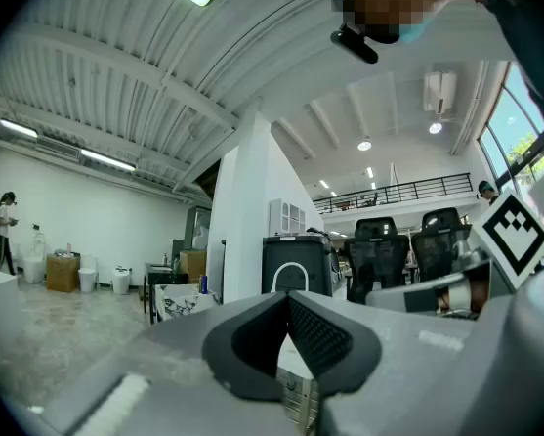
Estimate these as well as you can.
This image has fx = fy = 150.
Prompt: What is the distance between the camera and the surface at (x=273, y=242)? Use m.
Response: The photo places the surface at (x=273, y=242) at a depth of 1.27 m.

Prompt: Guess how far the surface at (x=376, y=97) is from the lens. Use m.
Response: From the viewpoint of this photo, the surface at (x=376, y=97) is 3.23 m away.

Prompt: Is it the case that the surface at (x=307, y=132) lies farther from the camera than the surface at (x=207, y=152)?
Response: Yes.

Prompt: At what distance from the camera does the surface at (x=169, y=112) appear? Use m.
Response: Measured from the camera, the surface at (x=169, y=112) is 1.57 m away.

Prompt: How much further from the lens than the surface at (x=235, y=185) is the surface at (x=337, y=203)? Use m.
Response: The surface at (x=337, y=203) is more remote from the camera than the surface at (x=235, y=185) by 4.79 m.

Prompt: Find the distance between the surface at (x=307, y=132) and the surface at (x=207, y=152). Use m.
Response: Going straight from the surface at (x=307, y=132) to the surface at (x=207, y=152) covers 4.82 m.

